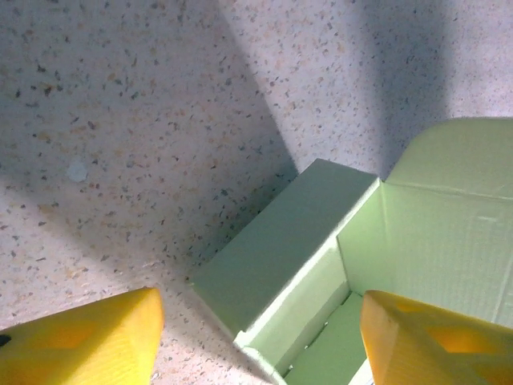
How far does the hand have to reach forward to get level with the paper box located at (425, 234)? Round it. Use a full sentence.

Depth-wise, along the approach, the paper box located at (425, 234) lies in front of the fingers by 6 centimetres.

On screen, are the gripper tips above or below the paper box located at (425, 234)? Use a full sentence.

The gripper tips appear below the paper box located at (425, 234) in the picture.

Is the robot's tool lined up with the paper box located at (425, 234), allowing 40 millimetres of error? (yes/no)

no

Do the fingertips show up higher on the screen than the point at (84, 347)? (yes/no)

Yes.

